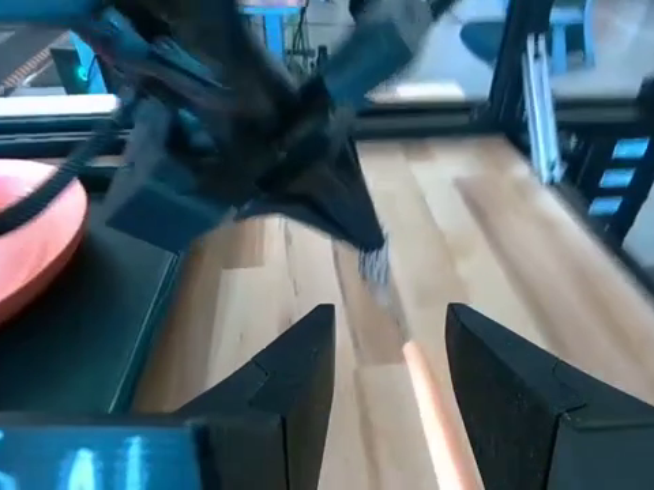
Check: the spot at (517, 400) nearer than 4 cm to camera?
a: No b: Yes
a
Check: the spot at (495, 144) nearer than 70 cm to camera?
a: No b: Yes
b
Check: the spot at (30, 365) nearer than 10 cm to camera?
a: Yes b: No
b
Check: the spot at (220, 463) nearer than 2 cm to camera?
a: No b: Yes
a
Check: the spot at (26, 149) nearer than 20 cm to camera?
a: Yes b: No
b
